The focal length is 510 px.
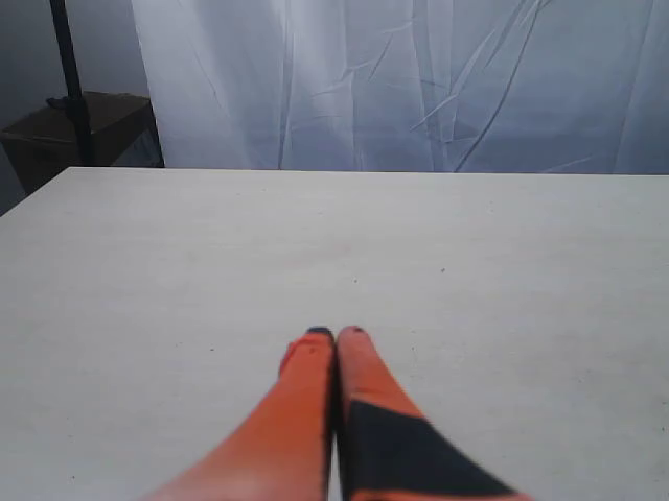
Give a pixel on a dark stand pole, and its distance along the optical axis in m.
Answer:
(69,73), 0.752 m

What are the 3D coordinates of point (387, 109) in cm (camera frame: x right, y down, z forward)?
(8.4, -18.4, 79.6)

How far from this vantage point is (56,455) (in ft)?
1.05

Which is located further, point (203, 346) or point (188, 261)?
point (188, 261)

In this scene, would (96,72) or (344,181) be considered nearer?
(344,181)

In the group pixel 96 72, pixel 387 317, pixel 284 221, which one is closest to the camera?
pixel 387 317

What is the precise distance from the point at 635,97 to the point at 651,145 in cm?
8.4

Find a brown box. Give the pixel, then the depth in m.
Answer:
[113, 113], 0.877 m

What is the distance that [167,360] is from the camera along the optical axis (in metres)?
0.39

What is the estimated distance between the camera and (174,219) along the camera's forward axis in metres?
0.59

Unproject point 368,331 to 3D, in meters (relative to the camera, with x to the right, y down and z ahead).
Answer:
(0.029, 0.084, 0.416)

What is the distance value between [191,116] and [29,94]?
0.34m

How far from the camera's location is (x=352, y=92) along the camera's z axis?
78.4 centimetres

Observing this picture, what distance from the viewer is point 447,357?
389 millimetres

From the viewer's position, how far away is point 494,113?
2.601ft

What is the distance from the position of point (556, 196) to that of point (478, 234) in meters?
0.15

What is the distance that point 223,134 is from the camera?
2.665ft

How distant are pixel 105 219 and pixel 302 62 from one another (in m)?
0.36

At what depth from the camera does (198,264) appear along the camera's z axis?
1.653 feet
